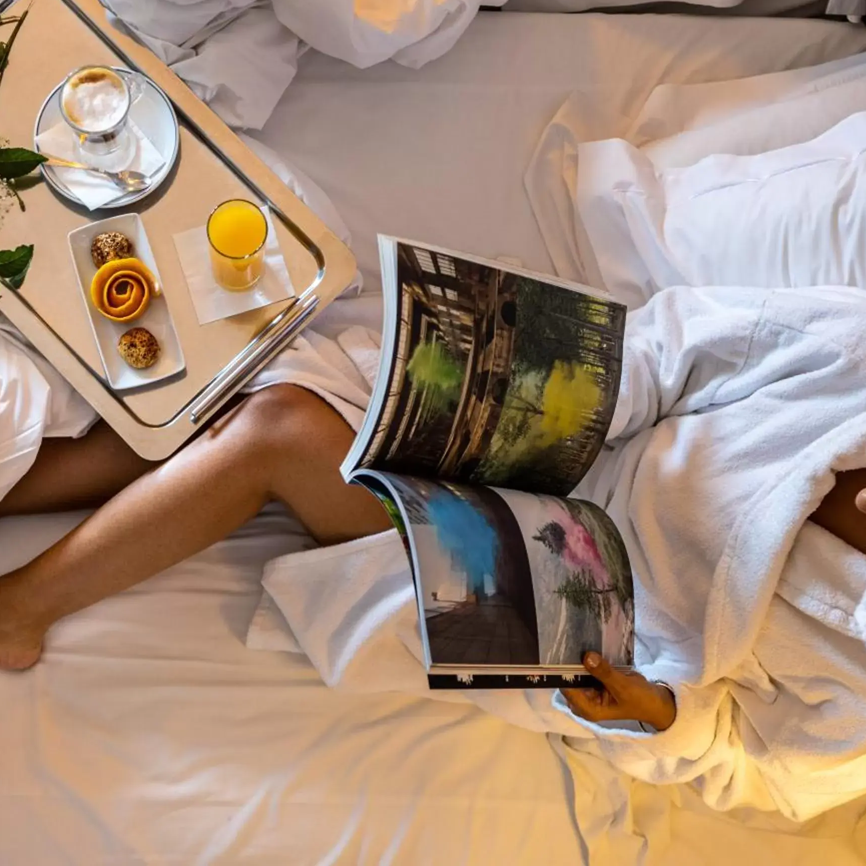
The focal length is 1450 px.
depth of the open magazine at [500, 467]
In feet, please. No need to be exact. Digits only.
5

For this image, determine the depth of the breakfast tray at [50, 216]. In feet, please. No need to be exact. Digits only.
5

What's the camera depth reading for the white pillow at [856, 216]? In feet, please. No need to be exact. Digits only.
5

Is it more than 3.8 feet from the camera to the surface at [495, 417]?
Yes

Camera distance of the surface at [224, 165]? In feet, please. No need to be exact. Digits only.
5

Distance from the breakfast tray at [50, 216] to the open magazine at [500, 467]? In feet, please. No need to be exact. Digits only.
2

